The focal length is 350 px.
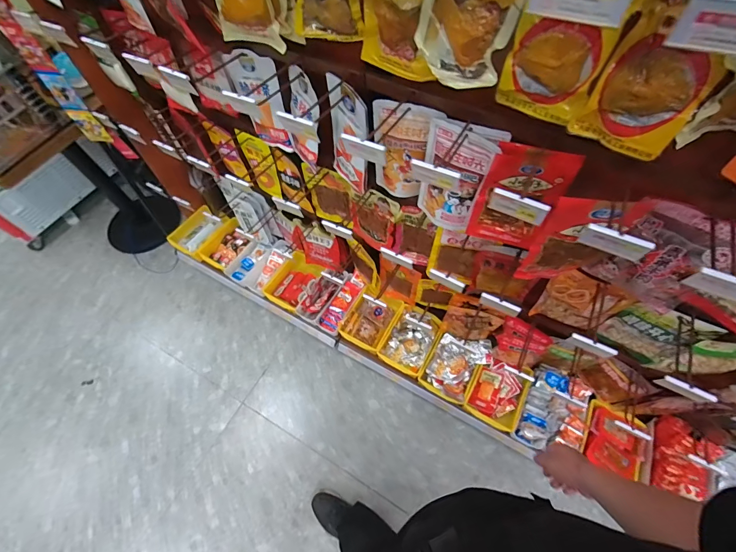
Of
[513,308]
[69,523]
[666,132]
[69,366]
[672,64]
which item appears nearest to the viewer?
[672,64]

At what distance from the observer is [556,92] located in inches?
21.31

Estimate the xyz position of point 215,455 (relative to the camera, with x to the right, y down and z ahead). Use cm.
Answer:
(-60.4, 71.0, 138.9)

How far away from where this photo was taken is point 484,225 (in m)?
0.776

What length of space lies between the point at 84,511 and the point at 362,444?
1.074 metres

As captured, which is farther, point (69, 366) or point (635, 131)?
point (69, 366)

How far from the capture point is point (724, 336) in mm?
755

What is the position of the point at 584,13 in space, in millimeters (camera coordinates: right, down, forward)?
(202, -244, 327)

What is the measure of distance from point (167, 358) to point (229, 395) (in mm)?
363

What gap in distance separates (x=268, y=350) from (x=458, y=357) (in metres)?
0.843

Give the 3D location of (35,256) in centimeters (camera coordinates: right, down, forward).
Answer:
(-180.6, -10.6, 190.7)

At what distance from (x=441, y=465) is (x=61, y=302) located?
202.0 cm

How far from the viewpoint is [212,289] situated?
1.788m

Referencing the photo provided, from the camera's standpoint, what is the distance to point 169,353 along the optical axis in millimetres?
1603

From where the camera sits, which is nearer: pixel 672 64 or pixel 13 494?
pixel 672 64

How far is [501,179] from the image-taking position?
0.675 meters

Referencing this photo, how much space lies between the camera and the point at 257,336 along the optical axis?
1.636 meters

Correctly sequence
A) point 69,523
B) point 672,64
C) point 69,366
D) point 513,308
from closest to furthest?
1. point 672,64
2. point 513,308
3. point 69,523
4. point 69,366

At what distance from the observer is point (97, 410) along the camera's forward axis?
1513 millimetres

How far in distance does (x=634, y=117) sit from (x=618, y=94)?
5.0 cm

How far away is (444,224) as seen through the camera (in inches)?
33.44

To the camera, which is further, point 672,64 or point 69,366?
point 69,366

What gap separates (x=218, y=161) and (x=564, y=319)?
1.260 meters
